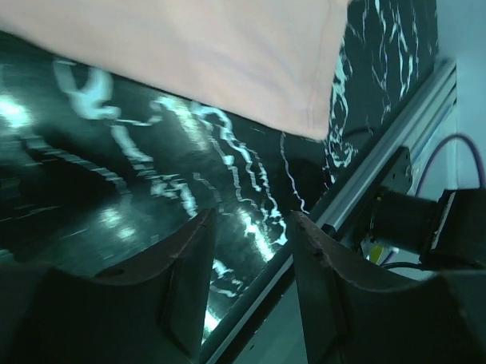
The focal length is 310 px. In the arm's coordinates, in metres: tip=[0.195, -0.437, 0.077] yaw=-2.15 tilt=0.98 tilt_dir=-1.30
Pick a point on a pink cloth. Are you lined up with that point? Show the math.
Pink cloth: pixel (249, 52)
Where the gripper would land if lowered vertically: (181, 197)
Offset right in the picture ≈ 0.050 m
Offset up in the picture ≈ 0.092 m
Picture right, in the arm's axes = (cos(yaw), sin(yaw)) = (cos(-2.15), sin(-2.15)) = (-0.547, -0.837)
Picture up, in the arm's axes = (-sin(yaw), cos(yaw)) = (0.837, -0.547)
Move = offset right × picture right + offset up × picture up = 0.050 × (-0.547, -0.837) + 0.092 × (0.837, -0.547) = (0.050, -0.092) m
Goal = tip + move = (0.195, -0.437) + (0.050, -0.092) = (0.245, -0.529) m
Length of the move = √(0.050² + (-0.092)²) = 0.105 m
Lined up (within 0.02 m)? 0.105 ≥ 0.02, so no
